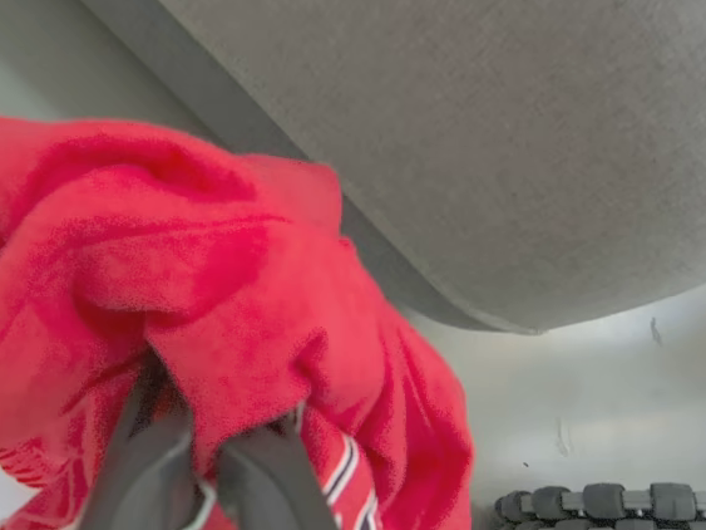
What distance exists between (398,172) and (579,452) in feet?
1.24

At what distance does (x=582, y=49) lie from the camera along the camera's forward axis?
269mm

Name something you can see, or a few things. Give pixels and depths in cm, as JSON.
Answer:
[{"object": "red garment", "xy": [138, 240], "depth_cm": 8.6}]

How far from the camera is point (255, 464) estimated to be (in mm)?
82

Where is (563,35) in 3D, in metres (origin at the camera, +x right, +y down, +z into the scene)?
(0.079, -0.088, 0.267)

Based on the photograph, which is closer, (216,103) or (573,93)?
(573,93)

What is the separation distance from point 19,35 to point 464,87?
0.28 meters

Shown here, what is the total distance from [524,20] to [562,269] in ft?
0.43

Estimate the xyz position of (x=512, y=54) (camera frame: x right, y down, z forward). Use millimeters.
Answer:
(62, -85, 276)

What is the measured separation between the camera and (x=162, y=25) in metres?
0.32

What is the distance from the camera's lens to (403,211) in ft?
1.15

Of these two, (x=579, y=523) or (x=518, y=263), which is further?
(x=579, y=523)

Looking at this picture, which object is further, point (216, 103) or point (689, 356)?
point (689, 356)

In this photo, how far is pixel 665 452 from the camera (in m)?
0.67

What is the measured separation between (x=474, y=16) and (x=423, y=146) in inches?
2.53

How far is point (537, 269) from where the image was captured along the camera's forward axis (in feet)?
1.15

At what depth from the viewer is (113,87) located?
1.290 ft

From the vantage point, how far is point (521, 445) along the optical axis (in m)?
0.55
